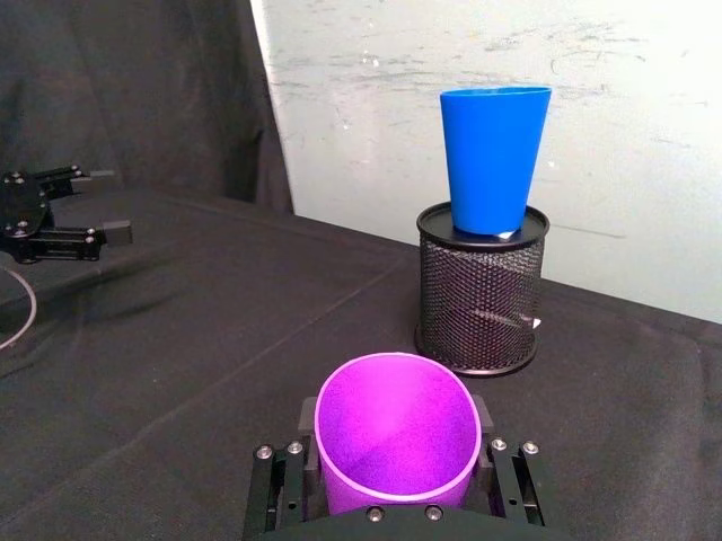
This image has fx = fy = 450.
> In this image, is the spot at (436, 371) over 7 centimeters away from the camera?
yes
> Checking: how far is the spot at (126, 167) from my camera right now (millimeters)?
805 millimeters
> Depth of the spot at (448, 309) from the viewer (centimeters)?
29.0 centimeters
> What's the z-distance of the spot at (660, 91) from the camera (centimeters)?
52.1 centimeters
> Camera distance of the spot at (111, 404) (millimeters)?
297 millimeters
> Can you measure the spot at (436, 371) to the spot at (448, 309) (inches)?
5.4 inches
